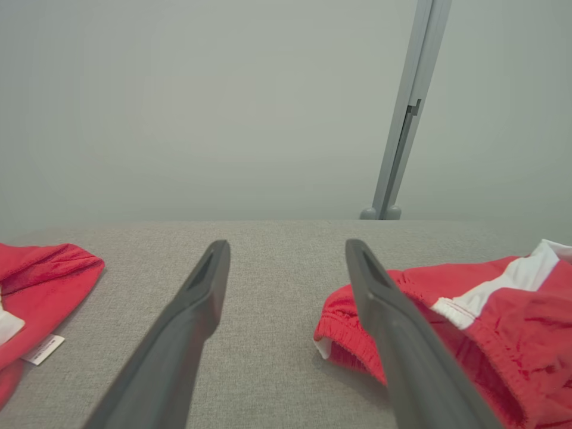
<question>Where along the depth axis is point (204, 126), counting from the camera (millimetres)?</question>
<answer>622</answer>
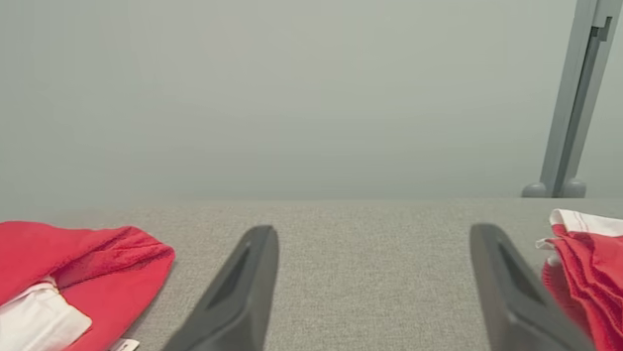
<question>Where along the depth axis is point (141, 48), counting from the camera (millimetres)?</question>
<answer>725</answer>
